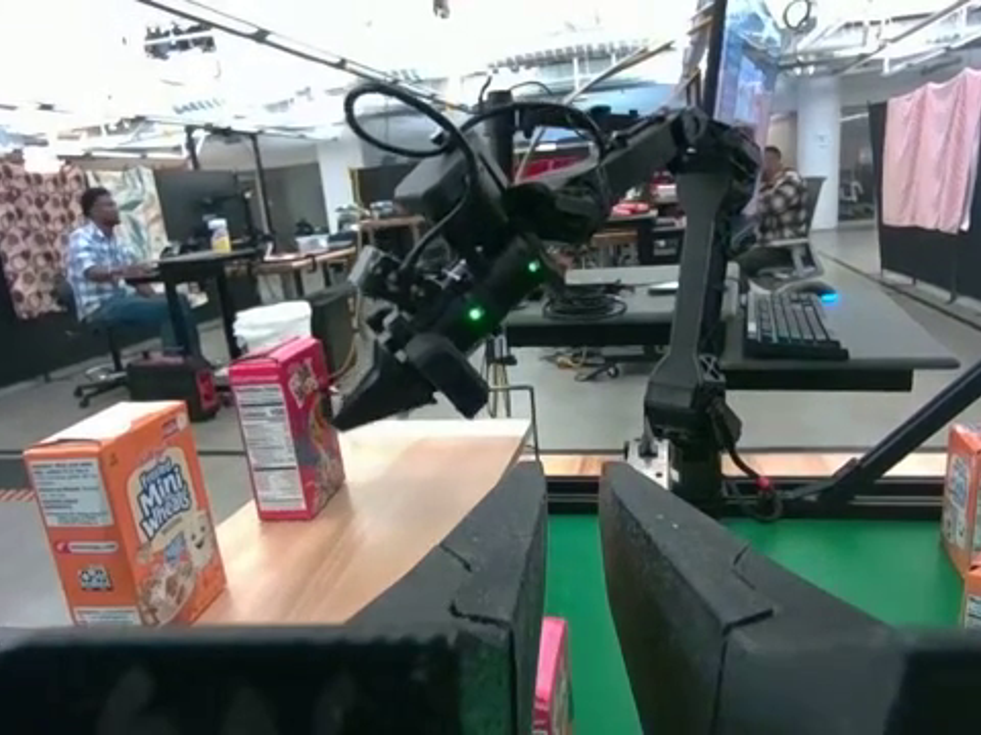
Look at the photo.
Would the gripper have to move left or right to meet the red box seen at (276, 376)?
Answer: Left
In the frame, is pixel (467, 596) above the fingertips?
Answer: Nope
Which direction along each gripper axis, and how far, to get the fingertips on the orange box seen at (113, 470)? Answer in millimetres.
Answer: Left by 206 millimeters / down by 98 millimeters / forward by 188 millimeters
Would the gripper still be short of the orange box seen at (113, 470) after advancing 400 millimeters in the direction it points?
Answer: Nope
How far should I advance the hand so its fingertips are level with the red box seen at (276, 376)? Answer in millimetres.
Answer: 331 millimeters
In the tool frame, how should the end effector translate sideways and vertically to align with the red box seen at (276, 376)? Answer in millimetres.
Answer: Left by 174 millimeters / down by 102 millimeters
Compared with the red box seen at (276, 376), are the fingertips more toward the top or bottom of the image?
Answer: Bottom
